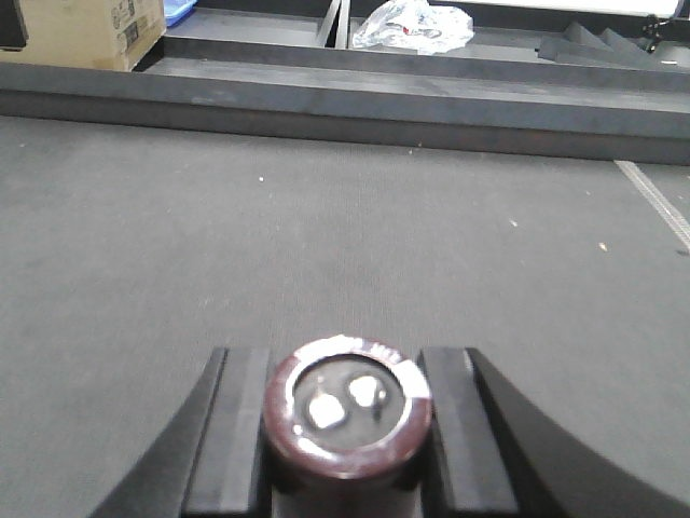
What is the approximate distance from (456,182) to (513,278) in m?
0.181

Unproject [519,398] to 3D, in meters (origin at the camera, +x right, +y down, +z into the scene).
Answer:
(0.031, 0.027, 0.095)

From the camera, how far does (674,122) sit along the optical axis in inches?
27.89

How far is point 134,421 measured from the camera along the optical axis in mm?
378

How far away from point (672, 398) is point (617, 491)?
1.412 ft

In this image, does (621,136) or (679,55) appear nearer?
(621,136)

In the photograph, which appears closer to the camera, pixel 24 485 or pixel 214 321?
pixel 24 485

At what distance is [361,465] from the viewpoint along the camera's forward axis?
8.5 centimetres

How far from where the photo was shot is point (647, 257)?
575 mm

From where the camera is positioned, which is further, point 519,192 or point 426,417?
point 519,192

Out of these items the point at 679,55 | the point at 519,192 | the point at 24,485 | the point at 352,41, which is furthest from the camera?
the point at 679,55

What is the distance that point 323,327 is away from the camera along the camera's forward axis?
46.1cm

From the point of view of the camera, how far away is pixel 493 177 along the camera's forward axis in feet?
2.256

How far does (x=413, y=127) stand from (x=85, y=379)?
0.501 m

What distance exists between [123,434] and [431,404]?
1.111 feet

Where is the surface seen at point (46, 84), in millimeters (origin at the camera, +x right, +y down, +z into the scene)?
(-388, -208, 704)

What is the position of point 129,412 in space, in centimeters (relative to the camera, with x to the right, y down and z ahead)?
(-15.2, 12.0, 38.3)

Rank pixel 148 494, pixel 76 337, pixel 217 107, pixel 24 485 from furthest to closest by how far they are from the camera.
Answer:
pixel 217 107
pixel 76 337
pixel 24 485
pixel 148 494

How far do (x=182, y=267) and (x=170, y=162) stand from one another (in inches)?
8.24

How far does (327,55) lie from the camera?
3.055 feet

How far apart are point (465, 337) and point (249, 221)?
0.259 metres

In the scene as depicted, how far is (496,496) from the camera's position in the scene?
77mm

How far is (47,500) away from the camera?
0.330 metres
